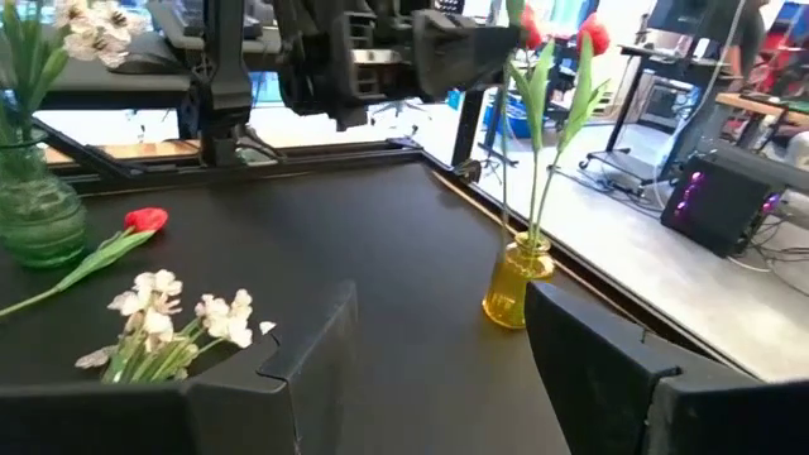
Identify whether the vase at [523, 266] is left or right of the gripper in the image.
Right
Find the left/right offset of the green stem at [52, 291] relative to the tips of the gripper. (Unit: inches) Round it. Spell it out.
Fourteen inches to the left
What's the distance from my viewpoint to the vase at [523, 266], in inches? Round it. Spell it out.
Sixteen inches
